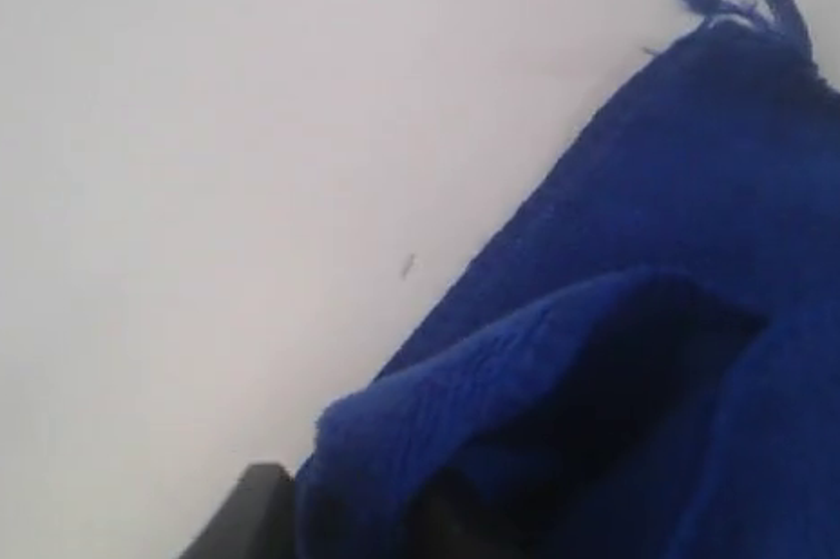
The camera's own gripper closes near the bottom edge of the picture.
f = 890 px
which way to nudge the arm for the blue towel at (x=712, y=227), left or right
Right, no doubt.
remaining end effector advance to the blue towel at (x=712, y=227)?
The blue towel at (x=712, y=227): 6.1 centimetres.
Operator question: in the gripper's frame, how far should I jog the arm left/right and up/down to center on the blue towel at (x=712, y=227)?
You'd move 6.9 centimetres to the right and 2.6 centimetres up.
